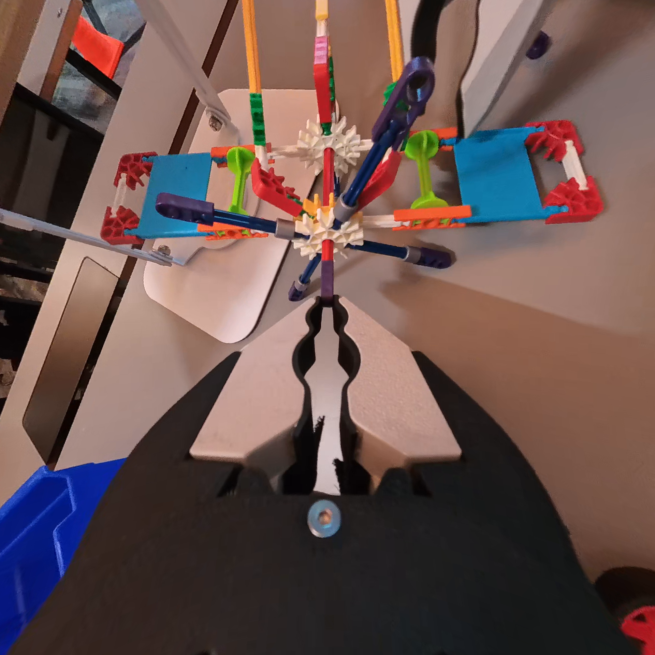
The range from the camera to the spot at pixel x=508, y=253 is 16.1cm.
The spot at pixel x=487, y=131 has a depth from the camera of 15.5cm.
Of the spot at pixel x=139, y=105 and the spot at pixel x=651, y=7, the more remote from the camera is the spot at pixel x=139, y=105.
